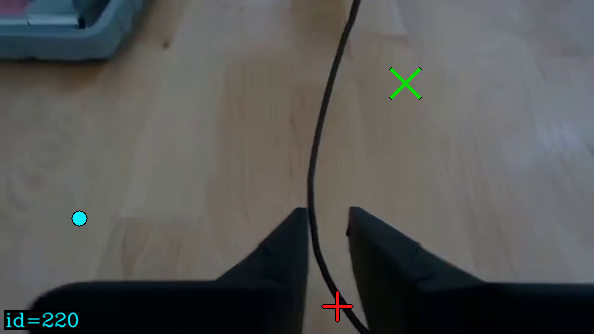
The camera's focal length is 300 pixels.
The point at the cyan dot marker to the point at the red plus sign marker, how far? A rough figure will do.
13 centimetres

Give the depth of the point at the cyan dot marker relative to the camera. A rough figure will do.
15 centimetres

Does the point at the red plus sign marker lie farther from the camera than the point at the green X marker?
nope

